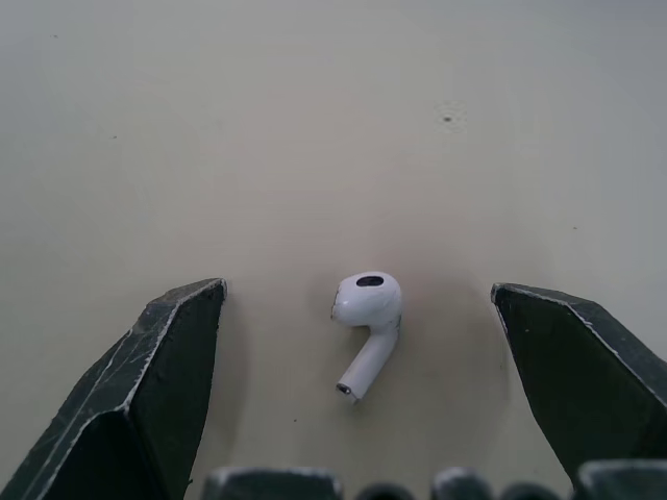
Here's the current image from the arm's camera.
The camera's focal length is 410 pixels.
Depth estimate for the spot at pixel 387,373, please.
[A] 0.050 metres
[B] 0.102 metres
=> [B]
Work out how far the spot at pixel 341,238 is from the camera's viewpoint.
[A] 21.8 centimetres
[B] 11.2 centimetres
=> [B]
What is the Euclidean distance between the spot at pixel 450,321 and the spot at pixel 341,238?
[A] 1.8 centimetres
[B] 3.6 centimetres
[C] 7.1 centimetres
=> [B]
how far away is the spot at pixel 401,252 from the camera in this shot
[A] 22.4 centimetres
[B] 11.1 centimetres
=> [B]
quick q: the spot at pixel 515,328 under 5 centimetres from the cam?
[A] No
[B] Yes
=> [A]
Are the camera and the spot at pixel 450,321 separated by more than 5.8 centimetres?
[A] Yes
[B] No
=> [A]
